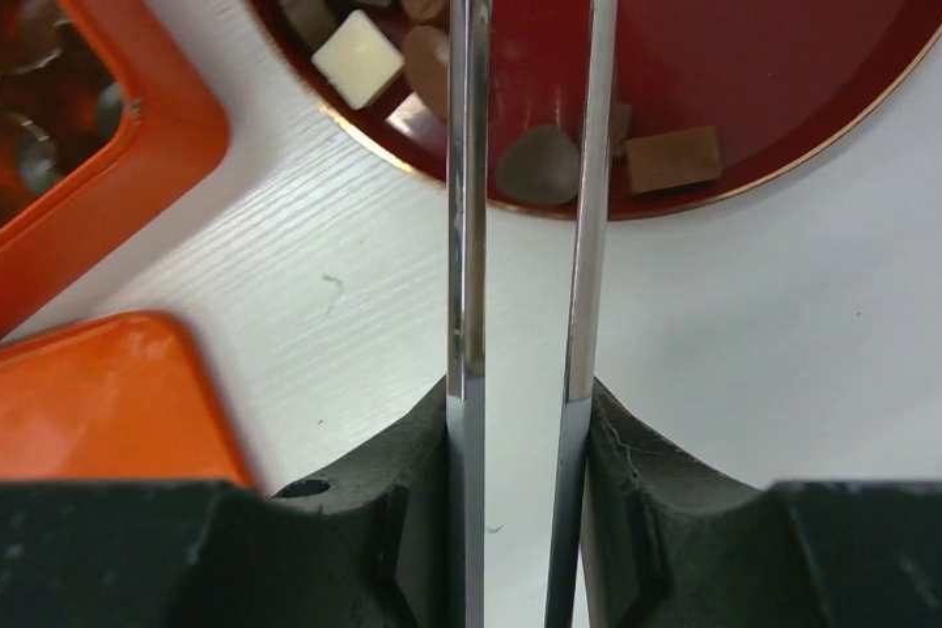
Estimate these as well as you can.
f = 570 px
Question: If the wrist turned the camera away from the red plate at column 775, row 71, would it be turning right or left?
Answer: Left.

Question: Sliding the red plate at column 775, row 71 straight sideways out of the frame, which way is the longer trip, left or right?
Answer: Left.

